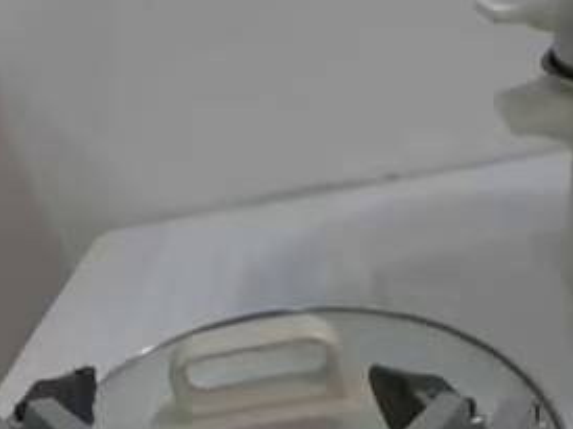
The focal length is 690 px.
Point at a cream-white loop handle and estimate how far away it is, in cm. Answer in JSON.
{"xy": [283, 333], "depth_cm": 34.3}
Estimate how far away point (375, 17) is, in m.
0.668
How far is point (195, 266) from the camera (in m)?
0.617
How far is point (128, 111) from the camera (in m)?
0.726
